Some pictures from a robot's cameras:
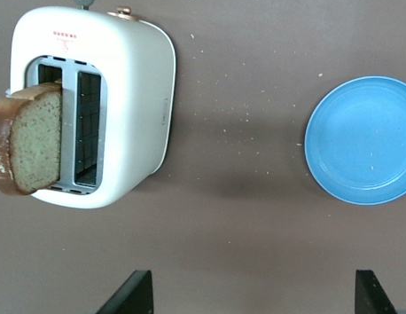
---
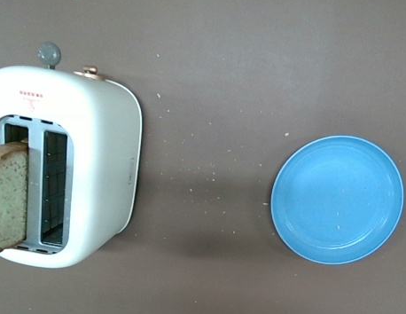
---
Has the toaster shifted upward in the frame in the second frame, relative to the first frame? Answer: No
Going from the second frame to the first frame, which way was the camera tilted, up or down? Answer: Down
